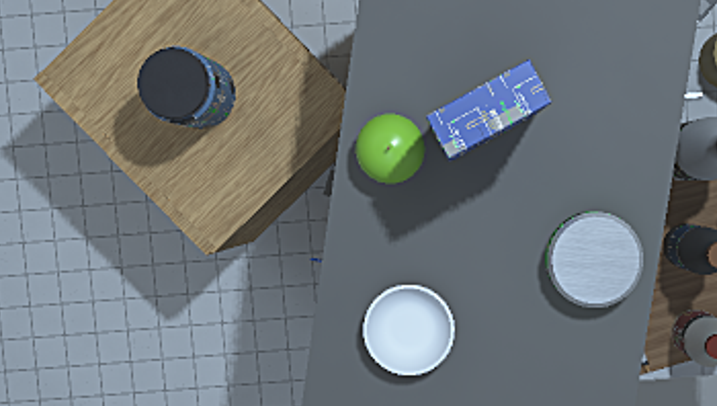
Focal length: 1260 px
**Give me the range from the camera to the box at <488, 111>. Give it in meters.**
0.968 m

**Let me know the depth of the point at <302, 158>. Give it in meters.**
1.431 m

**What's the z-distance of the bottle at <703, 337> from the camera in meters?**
1.556 m

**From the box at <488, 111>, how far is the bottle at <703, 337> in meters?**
0.717 m

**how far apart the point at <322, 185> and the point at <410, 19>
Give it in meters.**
0.603 m

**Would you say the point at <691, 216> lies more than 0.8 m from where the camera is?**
yes

